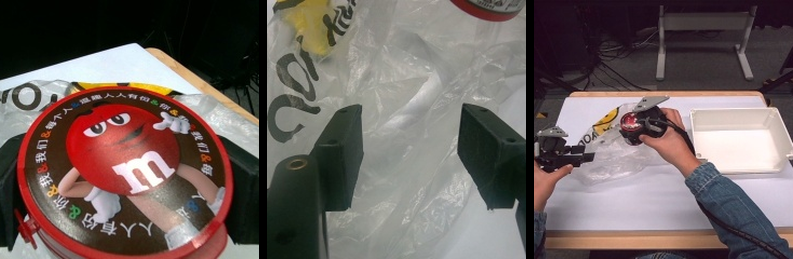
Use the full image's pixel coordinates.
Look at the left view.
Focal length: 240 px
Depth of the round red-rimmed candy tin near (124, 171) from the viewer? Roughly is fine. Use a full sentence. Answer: Seen from the camera, the round red-rimmed candy tin near (124, 171) lies at a depth of 7 centimeters.
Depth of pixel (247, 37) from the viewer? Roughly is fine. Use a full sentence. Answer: Seen from the camera, pixel (247, 37) lies at a depth of 136 centimeters.
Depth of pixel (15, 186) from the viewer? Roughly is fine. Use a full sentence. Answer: Seen from the camera, pixel (15, 186) lies at a depth of 7 centimeters.
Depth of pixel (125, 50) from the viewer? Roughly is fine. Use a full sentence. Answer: Seen from the camera, pixel (125, 50) lies at a depth of 45 centimeters.
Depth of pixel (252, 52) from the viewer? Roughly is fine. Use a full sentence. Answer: Seen from the camera, pixel (252, 52) lies at a depth of 152 centimeters.
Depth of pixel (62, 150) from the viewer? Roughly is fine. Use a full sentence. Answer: Seen from the camera, pixel (62, 150) lies at a depth of 7 centimeters.
